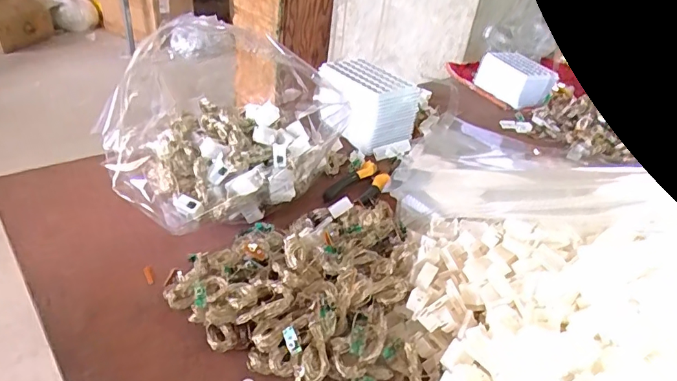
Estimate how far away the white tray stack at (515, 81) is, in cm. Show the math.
Opposite edges: (481, 59), (549, 95)
Physical size ≈ 15.5 cm
Size in pixels = √((549 − 481)² + (95 − 59)²) = 77 px
Focal length ≈ 480 px
Distance = focal length × physical size / size in pixels = 480 × 15.5 / 77 = 96.6 cm
